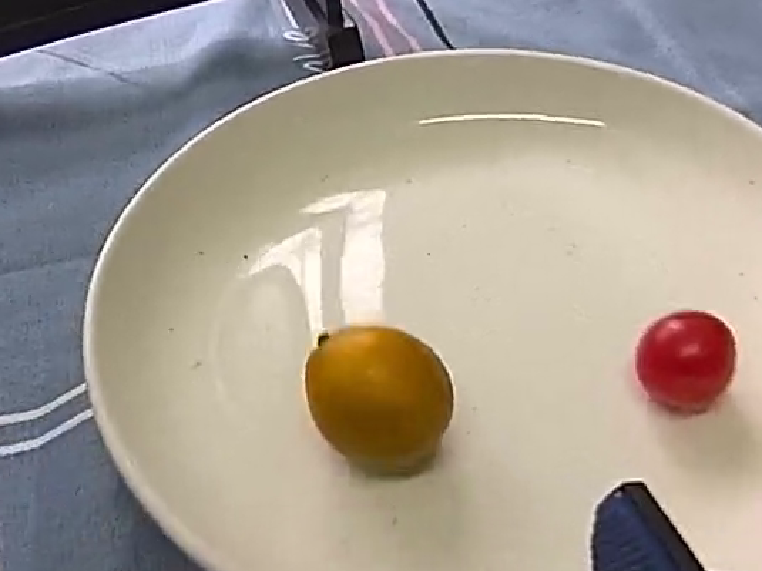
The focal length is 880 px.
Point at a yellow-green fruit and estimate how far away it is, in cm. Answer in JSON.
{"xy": [379, 395], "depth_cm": 22.9}
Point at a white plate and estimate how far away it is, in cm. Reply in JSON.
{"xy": [514, 208], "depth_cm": 32.2}
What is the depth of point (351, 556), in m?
0.22
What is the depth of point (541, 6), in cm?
45.0
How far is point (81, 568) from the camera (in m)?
0.24
